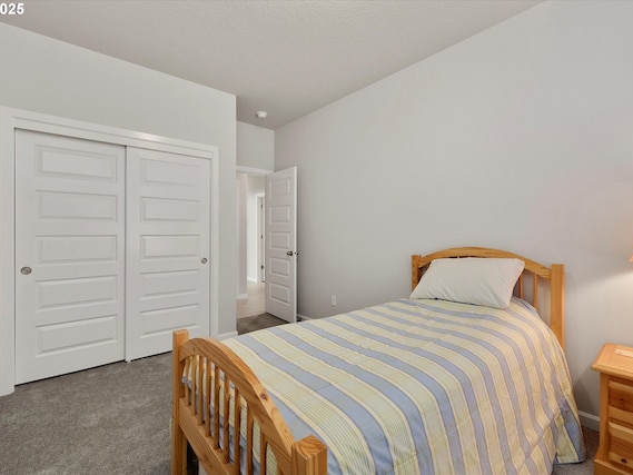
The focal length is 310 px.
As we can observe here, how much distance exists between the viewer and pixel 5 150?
238 cm

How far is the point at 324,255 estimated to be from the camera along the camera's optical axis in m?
3.83

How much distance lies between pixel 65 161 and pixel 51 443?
2029 mm

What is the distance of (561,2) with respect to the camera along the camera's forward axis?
1.93 m

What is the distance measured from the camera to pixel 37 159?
2.53 m

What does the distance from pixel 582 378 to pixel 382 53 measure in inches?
110

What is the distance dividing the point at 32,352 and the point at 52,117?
6.06ft

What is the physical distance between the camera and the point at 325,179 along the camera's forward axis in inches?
149

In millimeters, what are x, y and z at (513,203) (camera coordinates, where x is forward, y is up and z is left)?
(2183, 248, -1419)

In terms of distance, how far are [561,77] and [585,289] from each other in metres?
1.37

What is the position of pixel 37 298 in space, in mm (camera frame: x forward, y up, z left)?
(2546, -480, 2184)

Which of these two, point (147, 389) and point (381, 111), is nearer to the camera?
point (147, 389)

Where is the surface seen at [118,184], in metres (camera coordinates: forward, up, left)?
(2.87, 0.48, 1.76)

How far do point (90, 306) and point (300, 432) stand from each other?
2.68 meters

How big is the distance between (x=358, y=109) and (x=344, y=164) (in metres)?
0.59

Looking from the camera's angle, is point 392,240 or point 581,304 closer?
point 581,304

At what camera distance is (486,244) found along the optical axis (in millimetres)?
2319

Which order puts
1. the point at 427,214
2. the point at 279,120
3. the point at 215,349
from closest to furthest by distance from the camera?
1. the point at 215,349
2. the point at 427,214
3. the point at 279,120

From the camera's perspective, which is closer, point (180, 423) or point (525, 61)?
point (180, 423)

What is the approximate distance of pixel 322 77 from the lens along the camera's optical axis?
3.04 meters

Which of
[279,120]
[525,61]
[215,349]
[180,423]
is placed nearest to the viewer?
[215,349]

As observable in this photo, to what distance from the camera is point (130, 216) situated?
2.93 m

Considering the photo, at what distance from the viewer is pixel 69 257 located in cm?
266
